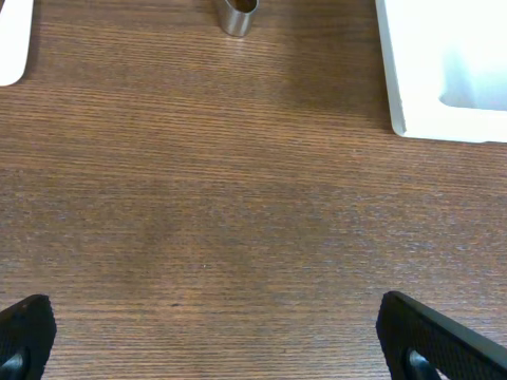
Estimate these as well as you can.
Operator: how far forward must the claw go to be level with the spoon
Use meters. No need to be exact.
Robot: 0.13
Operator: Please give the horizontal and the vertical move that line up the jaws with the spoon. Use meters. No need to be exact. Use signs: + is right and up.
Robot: -0.12, 0.05
